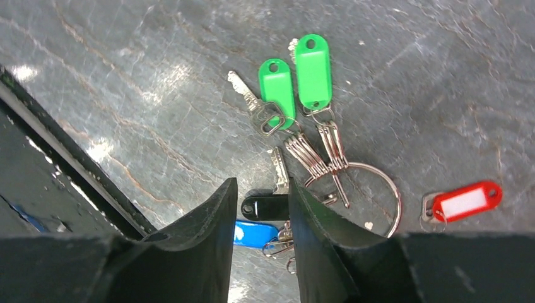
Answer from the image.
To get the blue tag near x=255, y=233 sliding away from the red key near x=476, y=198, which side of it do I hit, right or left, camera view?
right

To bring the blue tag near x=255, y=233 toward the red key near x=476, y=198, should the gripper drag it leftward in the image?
no

